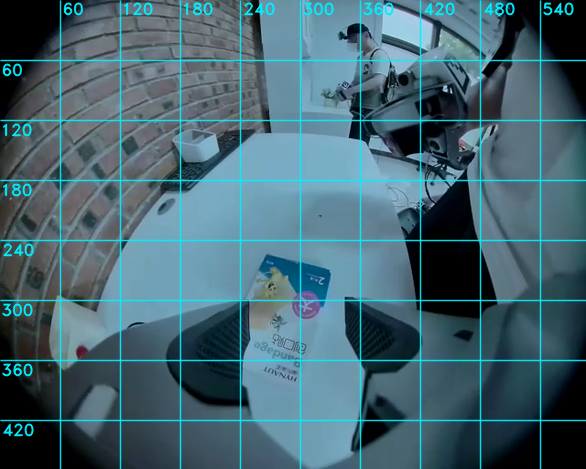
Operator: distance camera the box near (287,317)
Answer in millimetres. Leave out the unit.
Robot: 136
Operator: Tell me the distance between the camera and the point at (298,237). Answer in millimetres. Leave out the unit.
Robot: 221
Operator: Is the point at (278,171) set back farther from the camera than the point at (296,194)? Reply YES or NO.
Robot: YES
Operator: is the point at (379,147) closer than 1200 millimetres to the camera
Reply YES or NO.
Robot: NO
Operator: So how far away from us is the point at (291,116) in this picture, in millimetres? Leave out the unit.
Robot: 838
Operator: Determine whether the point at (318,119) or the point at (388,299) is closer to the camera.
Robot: point at (388,299)
